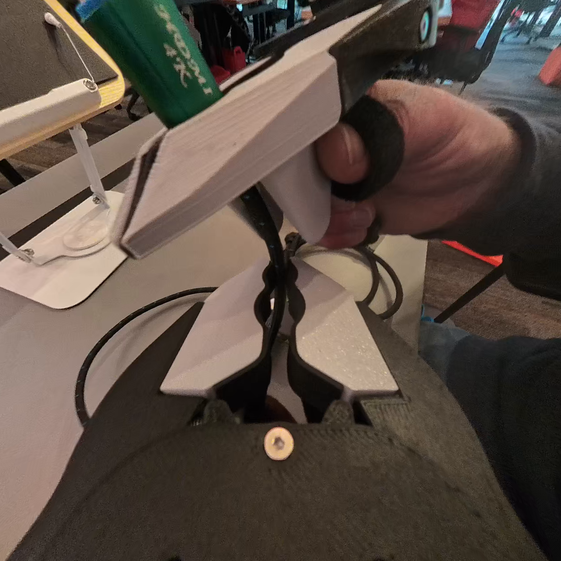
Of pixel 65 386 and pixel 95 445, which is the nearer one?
pixel 95 445

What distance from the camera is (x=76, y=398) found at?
206mm

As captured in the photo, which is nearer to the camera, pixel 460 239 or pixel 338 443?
pixel 338 443

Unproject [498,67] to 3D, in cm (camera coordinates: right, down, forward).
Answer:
(300.9, -294.0, 325.1)

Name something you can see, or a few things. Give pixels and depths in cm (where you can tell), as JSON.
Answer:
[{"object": "white stand", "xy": [54, 267], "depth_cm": 33.9}, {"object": "black cable", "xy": [274, 242]}]

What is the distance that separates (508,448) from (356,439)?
262mm

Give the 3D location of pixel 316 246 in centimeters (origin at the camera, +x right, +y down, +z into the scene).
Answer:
(5.4, -5.2, 36.1)

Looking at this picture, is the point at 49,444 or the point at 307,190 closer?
the point at 307,190

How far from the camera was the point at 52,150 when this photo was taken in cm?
200.9

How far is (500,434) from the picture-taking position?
0.700ft

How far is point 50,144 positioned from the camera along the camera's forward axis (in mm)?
2078

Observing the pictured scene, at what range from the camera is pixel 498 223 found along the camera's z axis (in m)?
0.13

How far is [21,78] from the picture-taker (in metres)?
0.24

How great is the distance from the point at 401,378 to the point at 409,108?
0.10 meters

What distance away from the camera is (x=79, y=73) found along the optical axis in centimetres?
28.1

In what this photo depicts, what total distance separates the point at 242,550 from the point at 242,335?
0.05 meters

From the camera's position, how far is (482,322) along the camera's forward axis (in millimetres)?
1029

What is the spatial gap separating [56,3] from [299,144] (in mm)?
467
